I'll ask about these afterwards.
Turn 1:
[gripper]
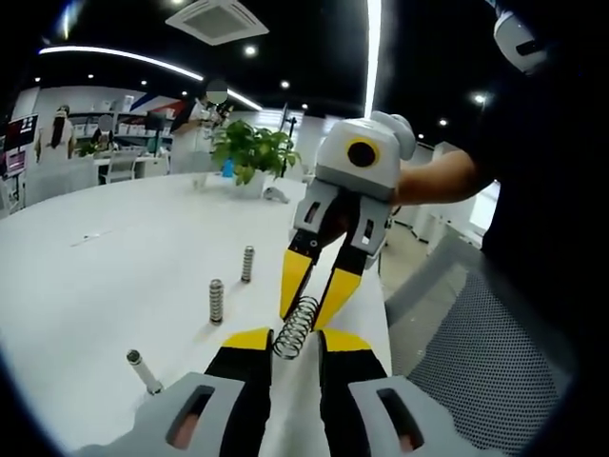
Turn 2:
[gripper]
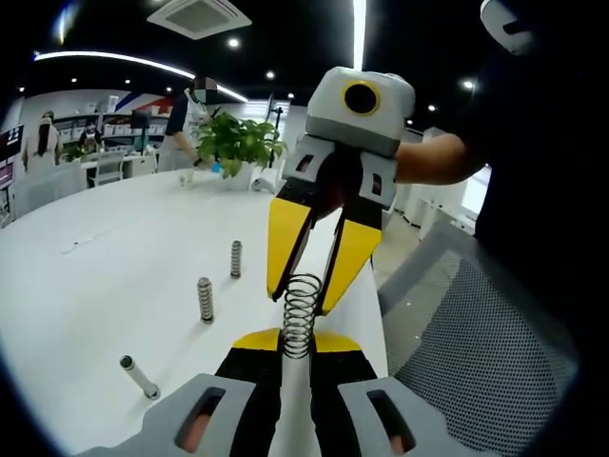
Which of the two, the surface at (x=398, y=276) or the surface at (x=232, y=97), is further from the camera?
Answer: Looks like the surface at (x=232, y=97).
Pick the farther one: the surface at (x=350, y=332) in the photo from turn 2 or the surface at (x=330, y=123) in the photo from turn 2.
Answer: The surface at (x=350, y=332) in the photo from turn 2 is further.
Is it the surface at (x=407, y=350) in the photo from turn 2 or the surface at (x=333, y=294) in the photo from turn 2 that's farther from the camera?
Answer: The surface at (x=407, y=350) in the photo from turn 2 lies farther out.
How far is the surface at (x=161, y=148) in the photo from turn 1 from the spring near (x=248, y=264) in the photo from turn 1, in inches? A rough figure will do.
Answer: I'd say 165 inches.
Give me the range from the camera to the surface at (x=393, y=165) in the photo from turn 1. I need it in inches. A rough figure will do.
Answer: 6 inches or so.
